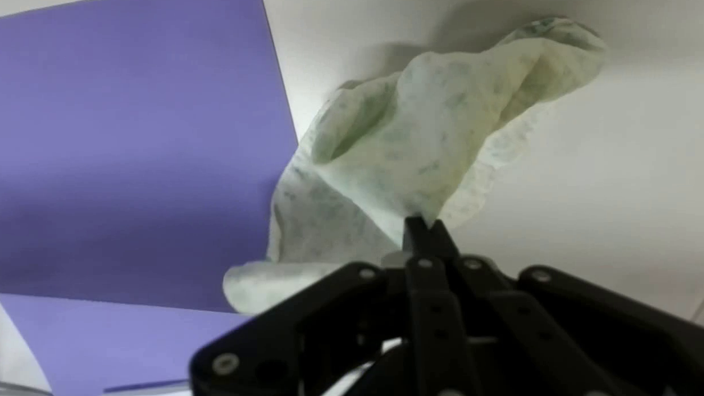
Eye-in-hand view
The cloth at pixel (434, 135) has a depth from the camera of 7.0 in.
The point at (159, 177) has a depth from the camera of 11.6 in.
The point at (458, 353) has a depth from the camera of 3.2 in.
The point at (388, 181) has a depth from the camera of 7.0 in.
The point at (333, 291) has a depth from the camera of 4.4 in.
The point at (214, 154) has a depth from the camera of 11.4 in.
The distance from the camera to the point at (37, 310) is 13.1 in.
Going straight from the point at (388, 181) to the cloth at pixel (434, 135) covers 1.1 in.
